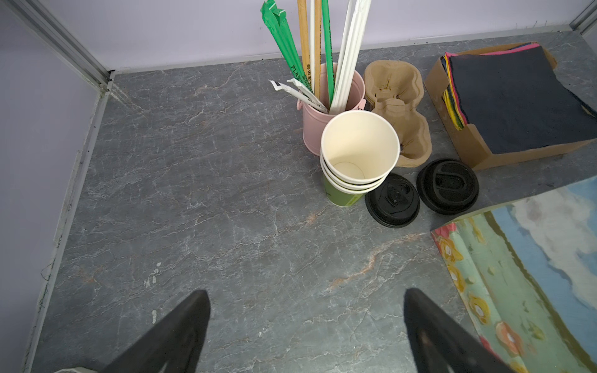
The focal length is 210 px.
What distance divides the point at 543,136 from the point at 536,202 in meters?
0.259

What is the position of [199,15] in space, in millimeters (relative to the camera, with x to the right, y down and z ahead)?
(-213, -325, 433)

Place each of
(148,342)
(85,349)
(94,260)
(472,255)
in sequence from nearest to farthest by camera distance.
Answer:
1. (148,342)
2. (472,255)
3. (85,349)
4. (94,260)

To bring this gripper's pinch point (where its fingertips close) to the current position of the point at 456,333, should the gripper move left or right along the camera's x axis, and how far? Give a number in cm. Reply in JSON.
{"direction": "right", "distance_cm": 5.0}

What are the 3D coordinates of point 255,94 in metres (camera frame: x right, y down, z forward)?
(-0.102, -0.183, 0.456)

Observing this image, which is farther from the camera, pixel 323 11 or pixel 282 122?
pixel 282 122

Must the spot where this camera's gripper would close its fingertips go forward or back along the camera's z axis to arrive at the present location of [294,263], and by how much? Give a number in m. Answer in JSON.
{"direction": "forward", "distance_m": 0.240}

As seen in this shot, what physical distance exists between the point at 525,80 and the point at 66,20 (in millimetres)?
891

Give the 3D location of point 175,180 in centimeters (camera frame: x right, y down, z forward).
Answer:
(-23.5, -0.7, 38.8)

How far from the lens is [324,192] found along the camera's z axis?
1.224ft

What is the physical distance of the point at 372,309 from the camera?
0.309 metres

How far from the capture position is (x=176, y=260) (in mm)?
339

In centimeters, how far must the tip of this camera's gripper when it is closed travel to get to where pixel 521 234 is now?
24.2

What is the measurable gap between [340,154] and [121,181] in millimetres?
403

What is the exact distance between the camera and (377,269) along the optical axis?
0.327m

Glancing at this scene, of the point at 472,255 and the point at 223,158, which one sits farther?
the point at 223,158

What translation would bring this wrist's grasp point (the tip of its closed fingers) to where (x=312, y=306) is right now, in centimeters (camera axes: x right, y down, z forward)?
(1.5, 12.0, 21.8)

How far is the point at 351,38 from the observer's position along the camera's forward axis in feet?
0.951

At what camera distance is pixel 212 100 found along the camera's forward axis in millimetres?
452

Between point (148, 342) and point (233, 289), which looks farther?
point (233, 289)

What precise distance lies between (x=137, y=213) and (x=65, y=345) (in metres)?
0.191

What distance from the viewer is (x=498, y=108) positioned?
1.216 feet

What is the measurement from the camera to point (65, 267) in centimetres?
34.1

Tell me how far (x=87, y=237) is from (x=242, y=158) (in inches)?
11.27

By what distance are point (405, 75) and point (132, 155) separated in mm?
554

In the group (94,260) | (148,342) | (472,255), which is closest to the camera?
(148,342)

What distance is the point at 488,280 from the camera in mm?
256
